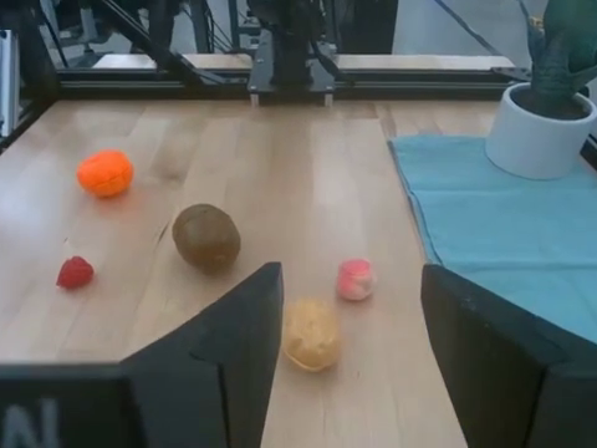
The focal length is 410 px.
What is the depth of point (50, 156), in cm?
48.3
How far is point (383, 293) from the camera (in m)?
0.337
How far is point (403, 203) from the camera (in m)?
0.425
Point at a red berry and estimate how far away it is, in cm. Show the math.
Pixel: (76, 273)
Edges: (62, 286), (87, 262)
Apparent span = sqrt((87 - 62)**2 + (286 - 262)**2) = 35 px
True span ~ 2.6 cm
Depth = focal length * true span / apparent span = 410 * 2.6 / 35 = 30.5 cm
